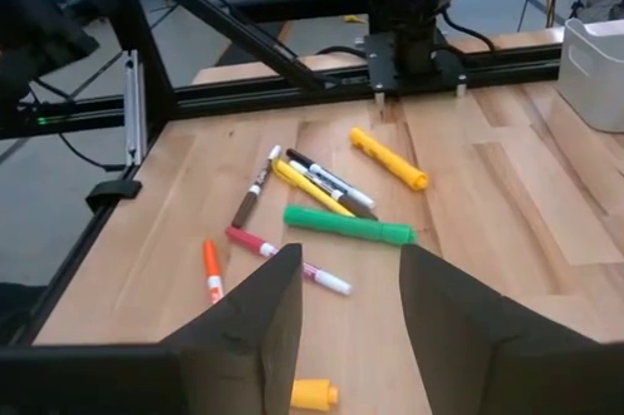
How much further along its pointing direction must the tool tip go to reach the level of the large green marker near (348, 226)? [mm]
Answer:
I'd say 230 millimeters.
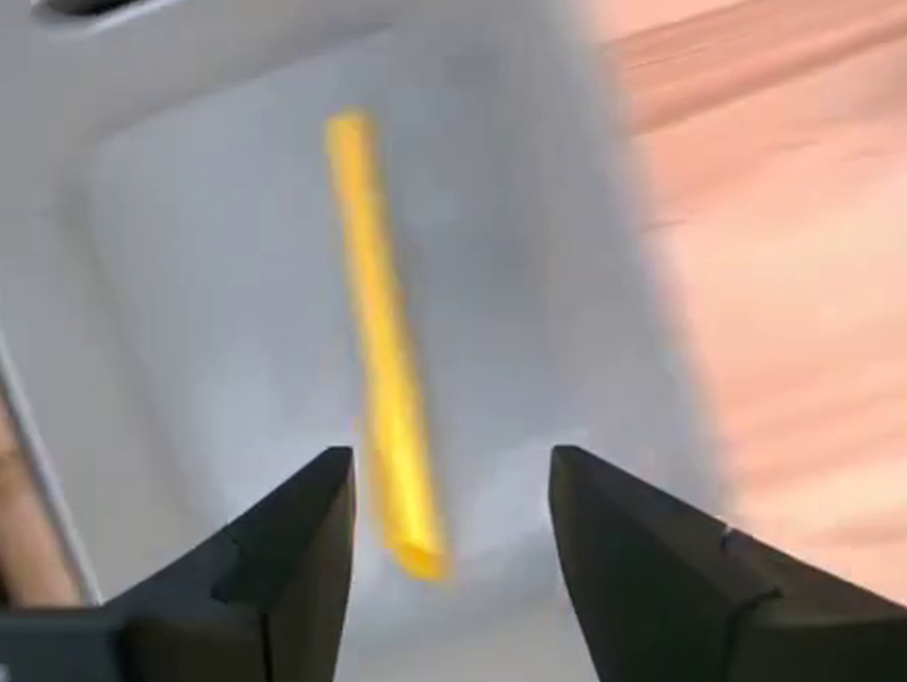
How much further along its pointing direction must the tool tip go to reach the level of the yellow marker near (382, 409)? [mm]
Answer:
I'd say 83 millimeters.
